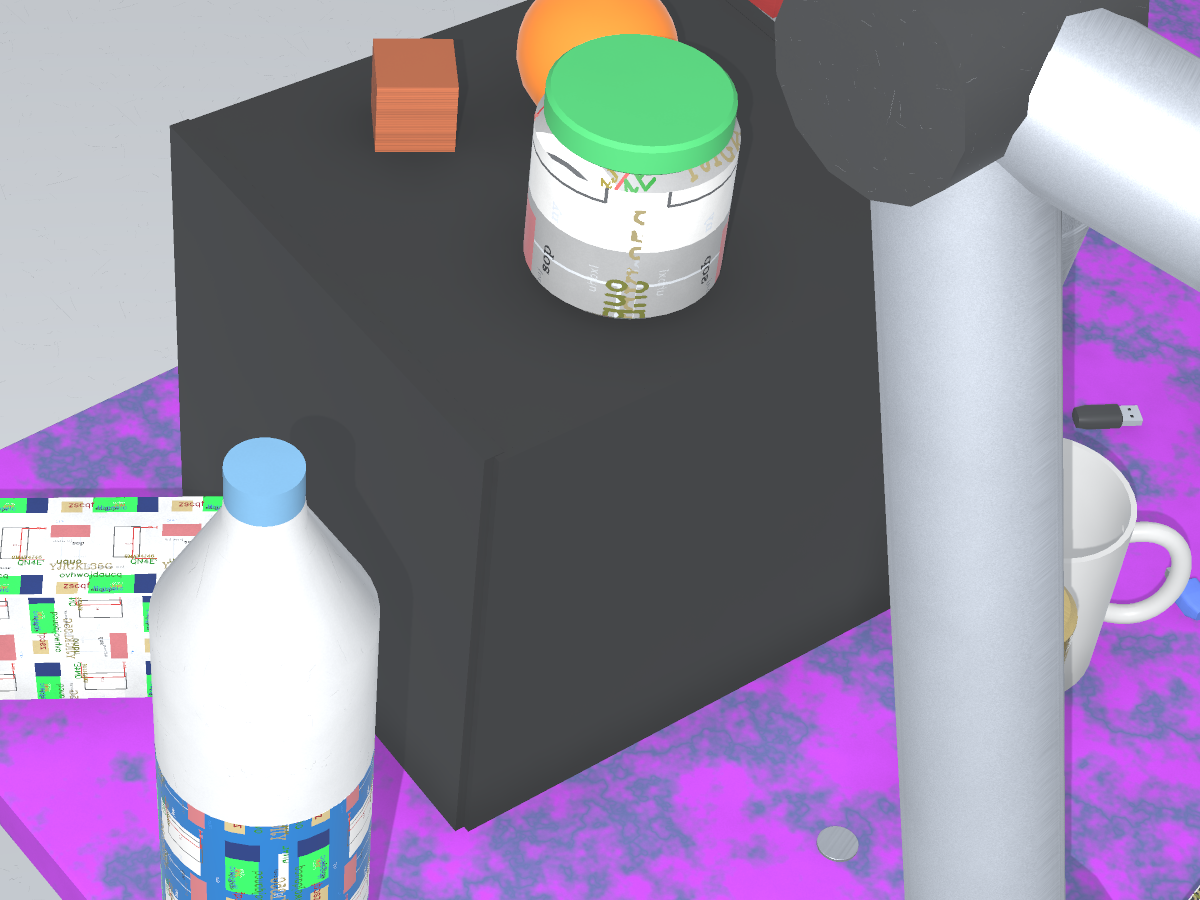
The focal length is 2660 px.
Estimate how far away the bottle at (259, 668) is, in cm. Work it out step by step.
Actual span ≈ 8.6 cm
Edge pixels: (151, 668), (377, 668)
Span in pixels = 377 − 151 = 226 px
Distance from the camera = focal length × actual span ÷ span in pixels = 2660 × 8.6 ÷ 226 = 101.2 cm
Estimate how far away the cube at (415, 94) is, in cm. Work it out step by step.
Actual span ≈ 5.0 cm
Edge pixels: (415, 39), (415, 151)
Span in pixels = 151 − 39 = 112 px
Distance from the camera = focal length × actual span ÷ span in pixels = 2660 × 5.0 ÷ 112 = 118.8 cm
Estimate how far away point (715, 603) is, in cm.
124.9
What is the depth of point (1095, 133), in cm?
73.0
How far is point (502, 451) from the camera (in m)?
1.073
